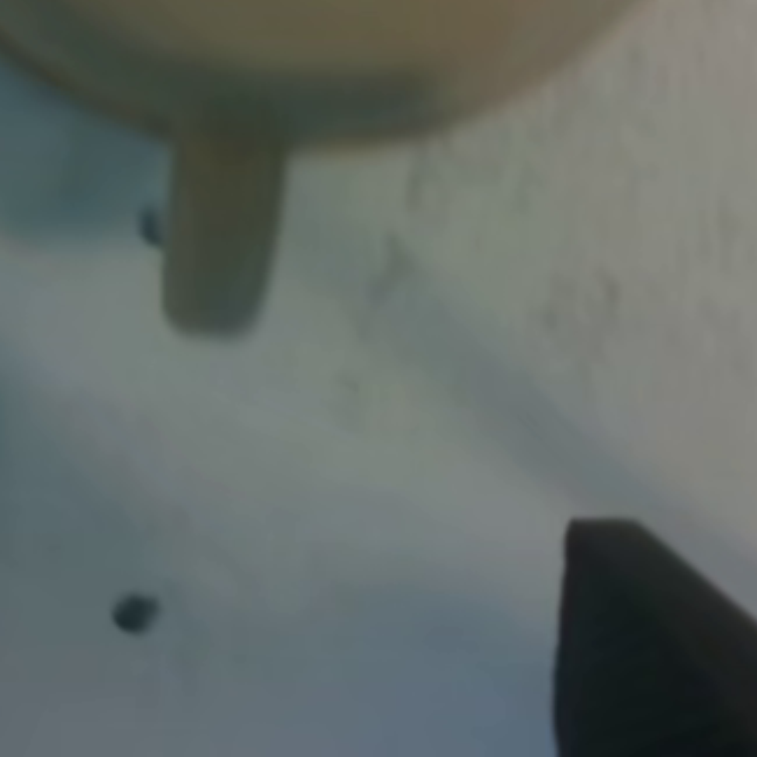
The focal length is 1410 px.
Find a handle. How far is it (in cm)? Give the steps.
Pixel: (227, 175)
Opposite edges: (170, 230), (274, 240)
Size in the image = sqrt((274 - 170)^2 + (240 - 230)^2) = 104 px
True size: about 1.6 cm
Distance from the camera = focal length * true size / size in the image = 1410 * 1.6 / 104 = 21.7 cm
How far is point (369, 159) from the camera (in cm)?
20.6
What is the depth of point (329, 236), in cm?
21.2
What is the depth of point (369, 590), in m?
0.243
